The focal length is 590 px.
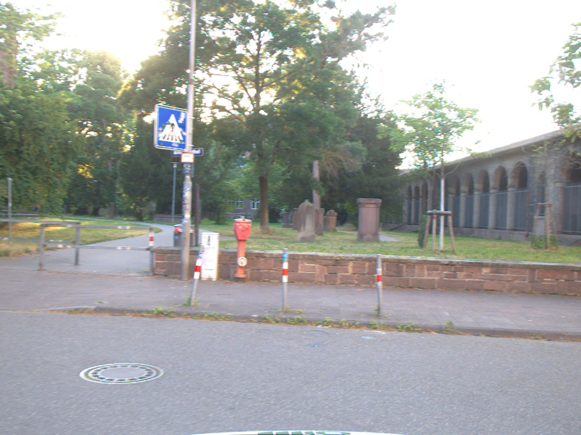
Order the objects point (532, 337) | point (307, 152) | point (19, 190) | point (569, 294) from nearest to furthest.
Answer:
point (532, 337), point (569, 294), point (19, 190), point (307, 152)

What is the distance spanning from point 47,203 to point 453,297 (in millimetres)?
18991

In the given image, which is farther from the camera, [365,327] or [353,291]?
[353,291]

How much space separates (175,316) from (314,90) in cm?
2095

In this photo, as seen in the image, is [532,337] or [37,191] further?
[37,191]

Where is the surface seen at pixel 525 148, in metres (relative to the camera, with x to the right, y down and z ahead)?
(13.90, -3.91, 35.15)

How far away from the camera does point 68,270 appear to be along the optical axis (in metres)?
13.1

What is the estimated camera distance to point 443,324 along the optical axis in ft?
29.1

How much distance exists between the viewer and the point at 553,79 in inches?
445

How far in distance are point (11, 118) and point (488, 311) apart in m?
20.0

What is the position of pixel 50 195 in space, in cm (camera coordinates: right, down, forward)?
(-1025, -87, 2474)

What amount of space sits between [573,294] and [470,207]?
3555 centimetres

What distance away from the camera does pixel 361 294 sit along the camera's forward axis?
447 inches

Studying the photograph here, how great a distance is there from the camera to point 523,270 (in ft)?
39.4

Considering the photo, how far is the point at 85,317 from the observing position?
8842 mm

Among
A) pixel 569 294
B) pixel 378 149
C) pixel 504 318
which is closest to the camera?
pixel 504 318

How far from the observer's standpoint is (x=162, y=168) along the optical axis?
52151mm

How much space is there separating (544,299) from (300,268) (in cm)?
475

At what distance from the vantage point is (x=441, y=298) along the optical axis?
11007 mm

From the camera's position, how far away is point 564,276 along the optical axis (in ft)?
39.3

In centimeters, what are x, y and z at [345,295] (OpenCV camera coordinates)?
(103, 140, 1103)

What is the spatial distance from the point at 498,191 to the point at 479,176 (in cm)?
622
